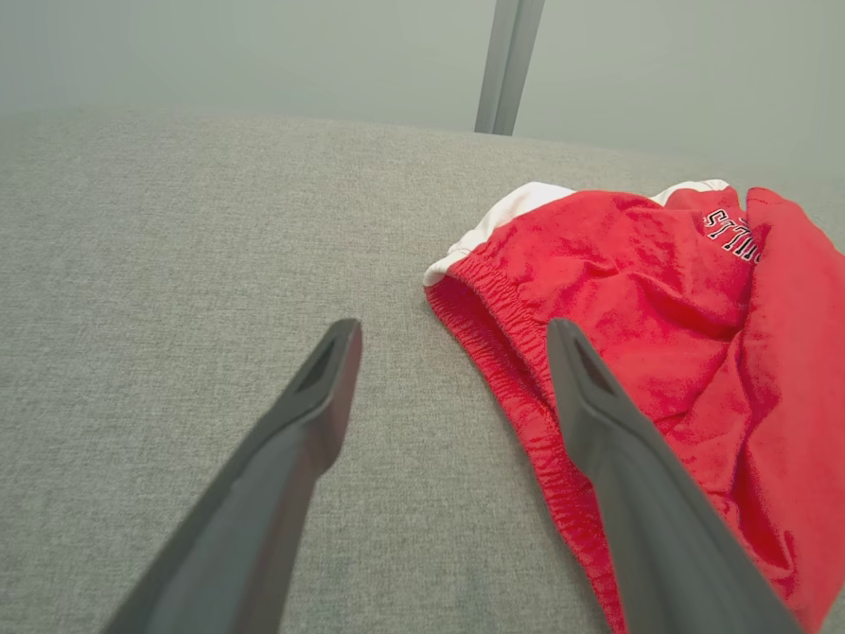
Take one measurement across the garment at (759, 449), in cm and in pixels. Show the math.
Real size ≈ 21.6 cm
Opposite edges: (617, 193), (838, 590)
Size in the image = √((838 - 617)² + (590 - 193)²) = 454 px
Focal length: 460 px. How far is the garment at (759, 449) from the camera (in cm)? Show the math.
Distance = focal length × real size / size in the image = 460 × 21.6 / 454 = 21.9 cm
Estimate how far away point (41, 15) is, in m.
0.60
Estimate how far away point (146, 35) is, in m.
0.64
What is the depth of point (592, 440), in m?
0.08
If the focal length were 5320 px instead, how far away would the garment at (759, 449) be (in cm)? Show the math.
Distance = focal length × real size / size in the image = 5320 × 21.6 / 454 = 253.1 cm
